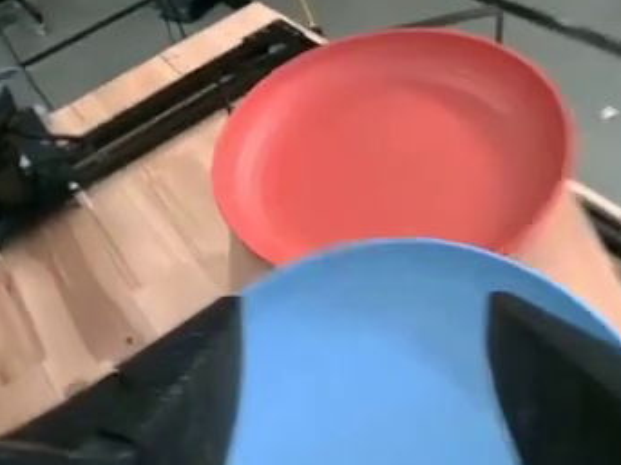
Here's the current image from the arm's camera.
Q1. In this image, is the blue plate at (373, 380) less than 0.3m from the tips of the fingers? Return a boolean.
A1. true

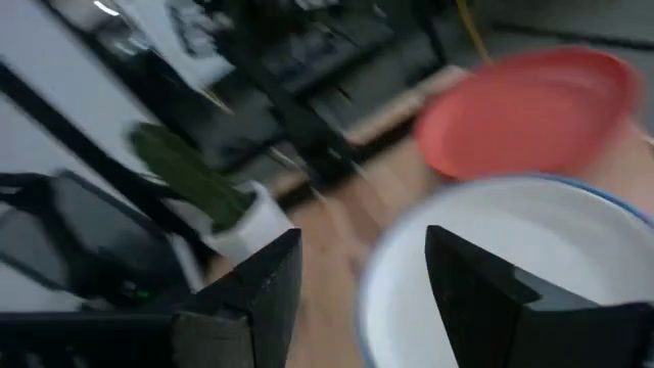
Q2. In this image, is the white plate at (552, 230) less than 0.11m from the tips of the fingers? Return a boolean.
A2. false

